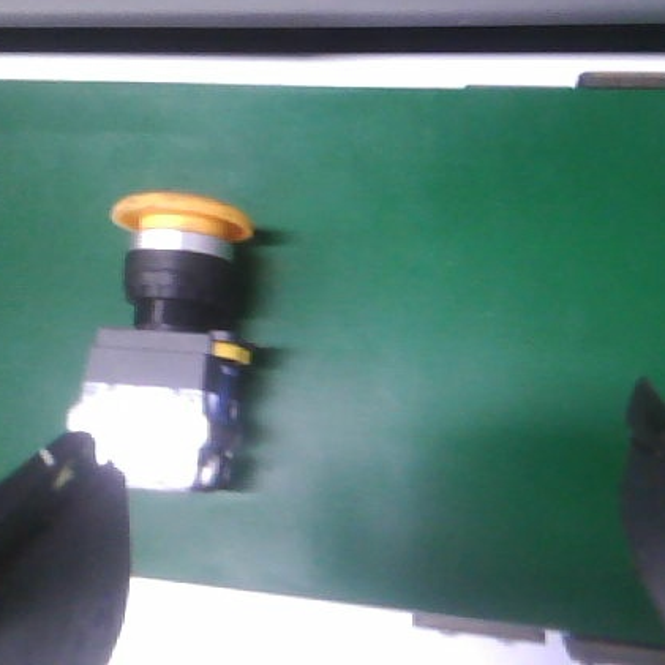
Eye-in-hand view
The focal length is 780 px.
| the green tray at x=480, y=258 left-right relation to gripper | Right |
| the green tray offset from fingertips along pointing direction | 0.112 metres |
